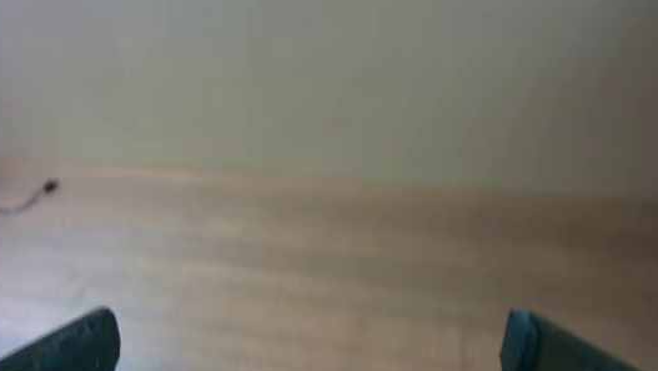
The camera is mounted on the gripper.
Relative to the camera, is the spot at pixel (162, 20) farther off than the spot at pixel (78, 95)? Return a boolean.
false
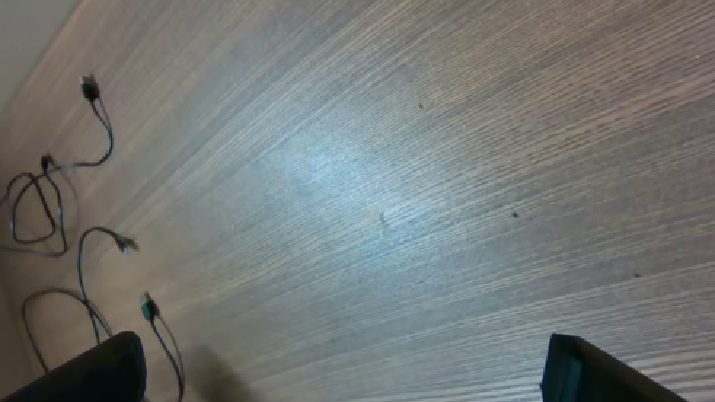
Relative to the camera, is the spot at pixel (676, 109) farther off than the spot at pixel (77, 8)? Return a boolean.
false
